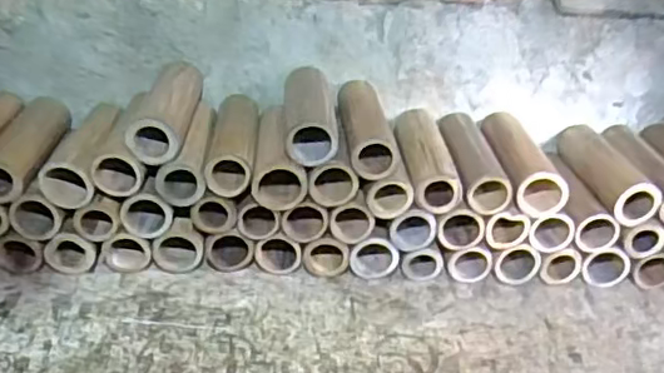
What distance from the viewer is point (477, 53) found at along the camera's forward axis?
898 millimetres

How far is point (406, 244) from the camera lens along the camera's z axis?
0.83m

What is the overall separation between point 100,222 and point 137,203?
69 millimetres

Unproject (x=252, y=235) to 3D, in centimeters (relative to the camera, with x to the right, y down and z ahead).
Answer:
(-9.2, 5.7, 81.3)

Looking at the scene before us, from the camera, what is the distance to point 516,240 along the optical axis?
2.706ft

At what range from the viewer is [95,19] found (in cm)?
86.4

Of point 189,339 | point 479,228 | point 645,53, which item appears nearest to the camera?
point 189,339

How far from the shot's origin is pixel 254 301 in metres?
0.79

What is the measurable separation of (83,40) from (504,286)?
0.60 m

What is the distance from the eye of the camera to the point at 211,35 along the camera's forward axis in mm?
871

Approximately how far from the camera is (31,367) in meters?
0.69

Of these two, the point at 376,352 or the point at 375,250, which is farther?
the point at 375,250

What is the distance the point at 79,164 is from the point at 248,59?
255 millimetres

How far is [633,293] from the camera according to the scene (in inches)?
33.79

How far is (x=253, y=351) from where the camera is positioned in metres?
0.72

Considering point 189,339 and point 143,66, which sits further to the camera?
point 143,66

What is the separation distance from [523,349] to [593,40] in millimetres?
415

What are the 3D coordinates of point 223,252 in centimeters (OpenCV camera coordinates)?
(-13.2, 8.0, 85.4)

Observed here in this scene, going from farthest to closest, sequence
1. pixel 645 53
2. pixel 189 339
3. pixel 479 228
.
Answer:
1. pixel 645 53
2. pixel 479 228
3. pixel 189 339

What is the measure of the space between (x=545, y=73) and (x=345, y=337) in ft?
1.44

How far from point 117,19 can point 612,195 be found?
634 millimetres

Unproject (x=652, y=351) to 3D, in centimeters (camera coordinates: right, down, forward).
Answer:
(35.2, 18.1, 77.3)

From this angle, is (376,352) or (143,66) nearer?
(376,352)
